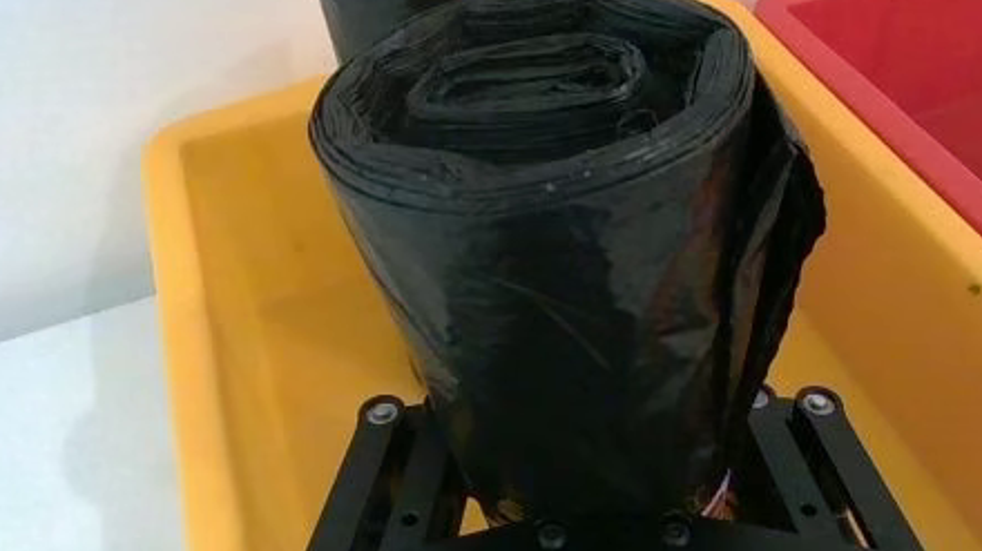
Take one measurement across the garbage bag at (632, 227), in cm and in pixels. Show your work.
True size ≈ 5.1 cm
Opposite edges: (405, 332), (803, 150)
Size in the image = √((803 - 405)² + (332 - 150)²) = 438 px
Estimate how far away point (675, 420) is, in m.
0.113
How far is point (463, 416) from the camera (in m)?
0.115
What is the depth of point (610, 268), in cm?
9.2
